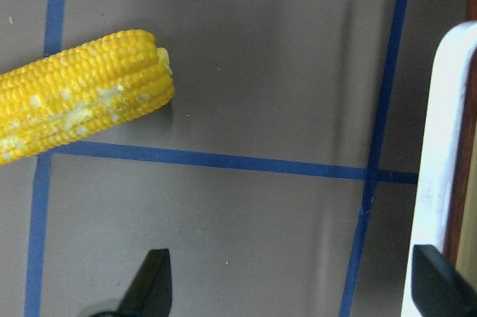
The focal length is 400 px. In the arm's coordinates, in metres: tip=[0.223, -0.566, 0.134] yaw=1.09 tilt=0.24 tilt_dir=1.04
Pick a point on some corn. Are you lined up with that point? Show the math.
Corn: pixel (107, 82)
Going straight down, the gripper lands at: (231, 169)
Error right in the image ~ -0.075 m
Error up in the image ~ 0.069 m
Image right, in the arm's axes = (cos(yaw), sin(yaw)) = (cos(1.09), sin(1.09)) = (0.462, 0.887)
Image up, in the arm's axes = (-sin(yaw), cos(yaw)) = (-0.887, 0.462)
Move = error right * image right + error up * image up = -0.075 * (0.462, 0.887) + 0.069 * (-0.887, 0.462) = (-0.096, -0.035) m
Goal = tip + move = (0.223, -0.566) + (-0.096, -0.035) = (0.127, -0.601) m
Length of the move = sqrt((-0.096)**2 + (-0.035)**2) = 0.102 m
Lined up (within 0.02 m)? 0.102 >= 0.02, so no
